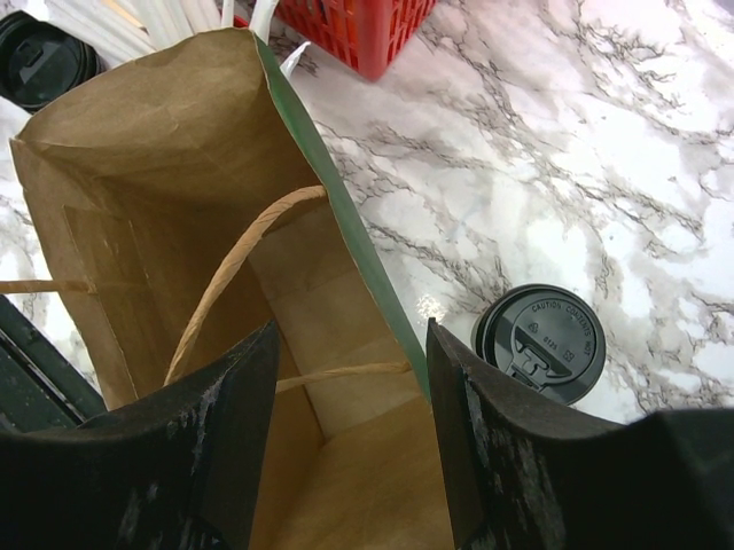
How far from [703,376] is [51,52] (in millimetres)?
693

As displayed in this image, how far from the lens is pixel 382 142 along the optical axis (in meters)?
0.45

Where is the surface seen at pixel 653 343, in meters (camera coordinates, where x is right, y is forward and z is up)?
(0.269, 0.423, -0.062)

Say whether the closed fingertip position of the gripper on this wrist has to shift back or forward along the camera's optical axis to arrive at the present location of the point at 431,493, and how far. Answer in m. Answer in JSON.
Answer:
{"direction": "forward", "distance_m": 0.071}

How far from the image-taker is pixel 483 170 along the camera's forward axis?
1.451ft

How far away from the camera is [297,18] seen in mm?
414

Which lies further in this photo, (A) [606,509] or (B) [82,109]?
(B) [82,109]

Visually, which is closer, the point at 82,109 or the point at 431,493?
the point at 82,109

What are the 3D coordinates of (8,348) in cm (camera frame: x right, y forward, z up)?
(-36.2, 44.5, -7.2)

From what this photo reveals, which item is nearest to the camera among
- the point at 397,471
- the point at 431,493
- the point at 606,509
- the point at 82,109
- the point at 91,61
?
the point at 606,509

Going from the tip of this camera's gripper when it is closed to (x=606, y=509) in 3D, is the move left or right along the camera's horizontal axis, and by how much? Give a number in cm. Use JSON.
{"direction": "right", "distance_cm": 3.0}

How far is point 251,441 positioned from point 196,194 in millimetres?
199

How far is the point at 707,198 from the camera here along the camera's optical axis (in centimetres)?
43.3

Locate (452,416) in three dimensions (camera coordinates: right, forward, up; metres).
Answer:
(0.020, 0.107, -0.033)

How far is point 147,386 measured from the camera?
0.590 feet

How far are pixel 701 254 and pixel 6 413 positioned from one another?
2.275 feet

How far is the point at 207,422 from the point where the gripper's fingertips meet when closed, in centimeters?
6.9

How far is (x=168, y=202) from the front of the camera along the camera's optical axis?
266 millimetres

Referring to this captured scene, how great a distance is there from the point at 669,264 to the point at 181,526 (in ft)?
1.58

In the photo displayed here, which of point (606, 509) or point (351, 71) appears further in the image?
point (351, 71)

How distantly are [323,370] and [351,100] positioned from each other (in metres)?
0.27

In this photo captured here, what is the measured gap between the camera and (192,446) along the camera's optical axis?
0.256 feet

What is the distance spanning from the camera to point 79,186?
7.74 inches

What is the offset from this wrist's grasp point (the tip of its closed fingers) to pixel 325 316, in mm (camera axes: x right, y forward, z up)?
(-37, 282, -18)

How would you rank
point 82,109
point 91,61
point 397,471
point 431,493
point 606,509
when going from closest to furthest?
point 606,509, point 82,109, point 431,493, point 397,471, point 91,61

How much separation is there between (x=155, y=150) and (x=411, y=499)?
0.21m

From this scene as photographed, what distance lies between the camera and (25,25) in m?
0.42
